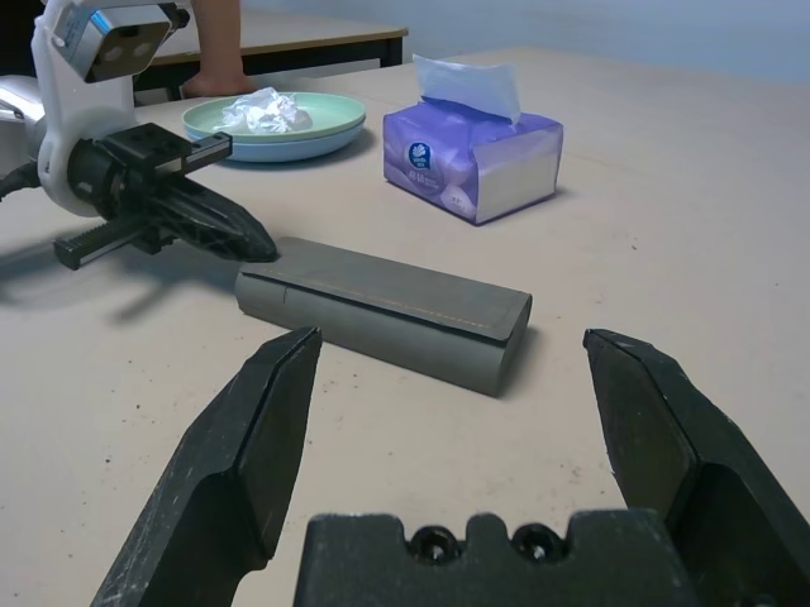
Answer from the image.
Question: the purple tissue pack @ (473, 161), width
Answer: That'd be about 14.6cm.

